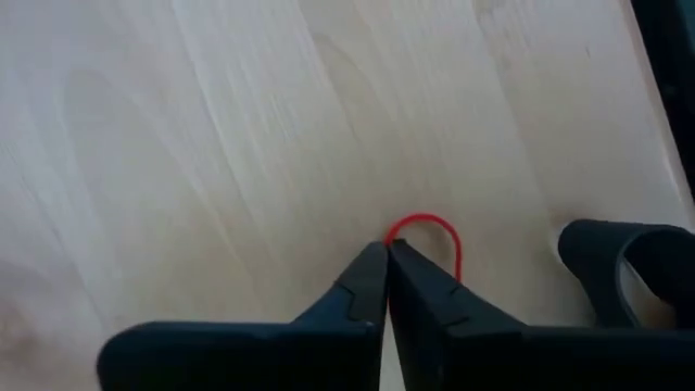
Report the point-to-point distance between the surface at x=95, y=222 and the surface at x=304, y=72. Around 7.4cm
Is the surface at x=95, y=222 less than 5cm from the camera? No
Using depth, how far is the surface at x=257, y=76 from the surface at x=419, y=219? Around 6.1cm
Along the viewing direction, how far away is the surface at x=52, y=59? Around 9.4cm
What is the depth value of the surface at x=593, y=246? Around 9.6cm
